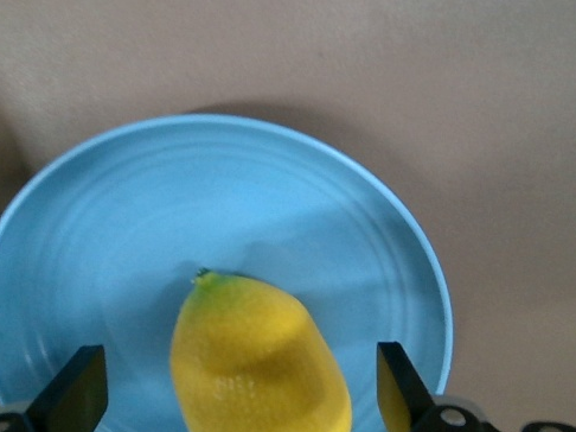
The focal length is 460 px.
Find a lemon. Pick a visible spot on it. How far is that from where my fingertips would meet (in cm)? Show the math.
Where the fingertips would meet: pixel (242, 349), depth ≈ 16.4 cm
Lemon: pixel (261, 367), depth ≈ 15.5 cm
Forward = object depth − fingertip depth = 15.5 − 16.4 = -0.9 cm
Right of the fingertips ≈ 0.7 cm
Down from the fingertips ≈ 0.3 cm
Distance = √(forward² + right² + down²) = √((-0.9)² + 0.7² + 0.3²) = 1.2 cm
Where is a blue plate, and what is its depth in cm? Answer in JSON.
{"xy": [104, 241], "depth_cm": 19.6}
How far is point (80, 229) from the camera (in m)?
0.192
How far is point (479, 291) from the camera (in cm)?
20.9
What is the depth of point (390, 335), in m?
0.201
